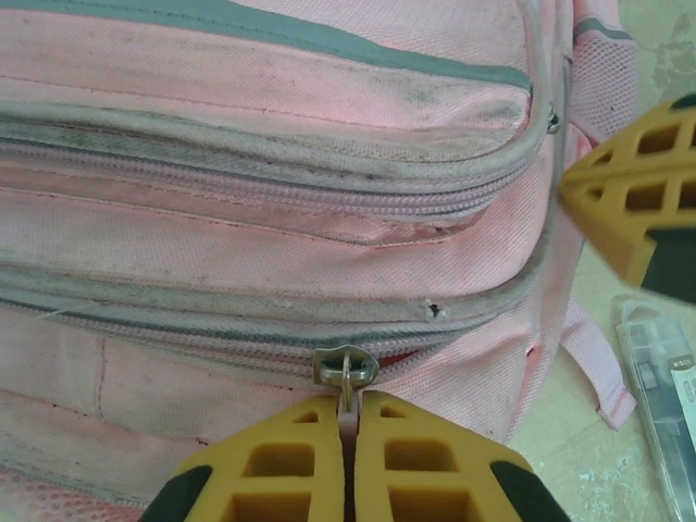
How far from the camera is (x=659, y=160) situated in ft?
0.398

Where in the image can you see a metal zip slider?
(346, 364)

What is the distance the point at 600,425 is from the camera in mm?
265

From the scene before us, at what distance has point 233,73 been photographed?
0.109 m

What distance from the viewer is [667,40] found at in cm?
36.4

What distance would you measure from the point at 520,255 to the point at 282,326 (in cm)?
7.5

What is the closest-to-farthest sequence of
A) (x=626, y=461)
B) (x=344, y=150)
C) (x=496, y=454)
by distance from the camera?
1. (x=496, y=454)
2. (x=344, y=150)
3. (x=626, y=461)

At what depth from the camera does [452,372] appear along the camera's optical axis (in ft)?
0.391

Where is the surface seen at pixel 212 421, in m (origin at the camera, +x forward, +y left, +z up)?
(0.117, 0.036, -0.045)

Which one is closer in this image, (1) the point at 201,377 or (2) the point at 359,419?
(2) the point at 359,419

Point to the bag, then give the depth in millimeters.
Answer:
[273, 98], 110 millimeters

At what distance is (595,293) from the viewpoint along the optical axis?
28.7 centimetres

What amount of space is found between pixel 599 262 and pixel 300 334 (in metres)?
0.269

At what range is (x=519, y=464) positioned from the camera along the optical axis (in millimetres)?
63

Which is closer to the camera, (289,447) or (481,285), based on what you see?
(289,447)

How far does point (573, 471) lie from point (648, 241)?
0.660 ft

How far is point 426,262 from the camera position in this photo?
0.113 metres

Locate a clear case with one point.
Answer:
(658, 360)

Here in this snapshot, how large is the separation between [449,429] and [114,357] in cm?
9.3

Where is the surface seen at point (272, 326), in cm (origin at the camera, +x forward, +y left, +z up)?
(10.4, 1.7, -1.7)
